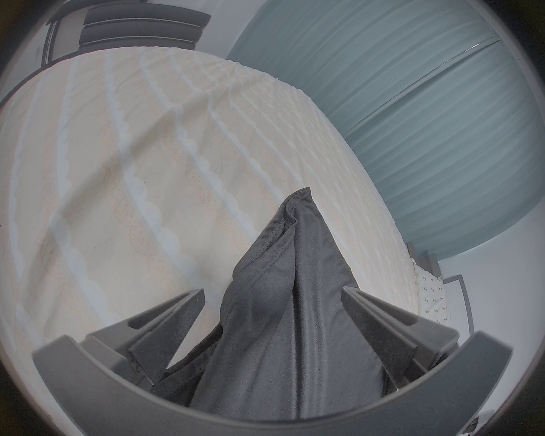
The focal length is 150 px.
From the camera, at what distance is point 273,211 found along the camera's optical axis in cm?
20.0

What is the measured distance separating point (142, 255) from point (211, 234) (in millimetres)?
64

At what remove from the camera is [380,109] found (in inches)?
33.46

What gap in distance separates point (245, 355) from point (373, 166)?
147.3 centimetres

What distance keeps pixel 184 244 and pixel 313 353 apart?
0.623 feet

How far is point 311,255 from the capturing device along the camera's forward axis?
0.661 feet

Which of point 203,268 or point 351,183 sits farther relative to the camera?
point 351,183

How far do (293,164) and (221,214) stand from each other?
7.63 inches

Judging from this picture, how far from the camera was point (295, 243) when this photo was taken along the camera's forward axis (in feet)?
0.625

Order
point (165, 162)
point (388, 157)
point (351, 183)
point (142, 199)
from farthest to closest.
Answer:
point (388, 157), point (351, 183), point (165, 162), point (142, 199)

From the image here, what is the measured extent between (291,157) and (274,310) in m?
0.271

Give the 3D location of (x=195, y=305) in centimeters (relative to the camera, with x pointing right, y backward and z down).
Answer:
(-4.9, -7.9, 5.5)

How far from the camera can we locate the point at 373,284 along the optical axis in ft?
1.030

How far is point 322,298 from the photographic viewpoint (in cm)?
18.2

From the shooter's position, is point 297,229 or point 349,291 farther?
point 297,229

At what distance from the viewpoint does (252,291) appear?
5.06 inches

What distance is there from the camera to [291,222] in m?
0.196

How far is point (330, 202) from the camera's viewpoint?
320 millimetres

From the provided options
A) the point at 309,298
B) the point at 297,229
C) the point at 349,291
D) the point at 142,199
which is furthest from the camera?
the point at 297,229

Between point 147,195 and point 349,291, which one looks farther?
point 147,195

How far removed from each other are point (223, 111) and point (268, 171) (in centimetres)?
14.2

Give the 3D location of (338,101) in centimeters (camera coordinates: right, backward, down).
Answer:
(55.7, -100.0, -98.0)

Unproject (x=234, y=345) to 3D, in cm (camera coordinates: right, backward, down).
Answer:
(-3.2, -10.1, 10.8)
